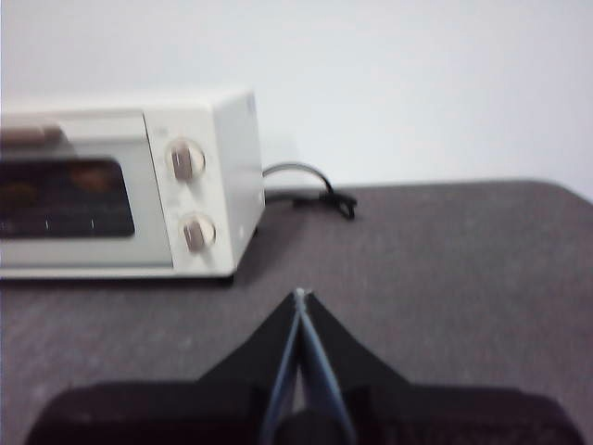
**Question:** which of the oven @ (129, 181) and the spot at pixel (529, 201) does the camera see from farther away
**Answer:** spot at pixel (529, 201)

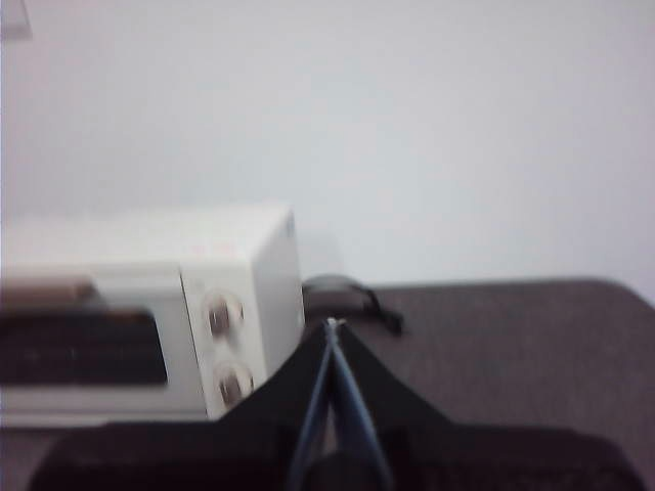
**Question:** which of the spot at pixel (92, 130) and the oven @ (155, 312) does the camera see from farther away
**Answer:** spot at pixel (92, 130)

